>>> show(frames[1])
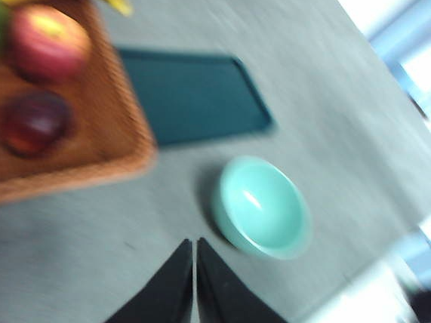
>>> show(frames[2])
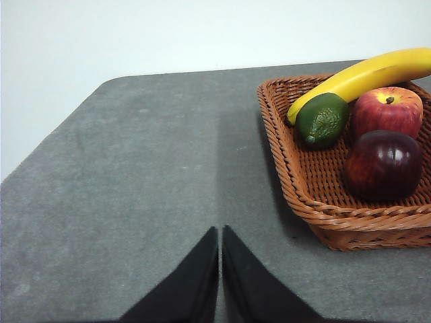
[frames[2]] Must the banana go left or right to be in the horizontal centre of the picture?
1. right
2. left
2.

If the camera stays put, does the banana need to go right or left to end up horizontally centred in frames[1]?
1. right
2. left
1.

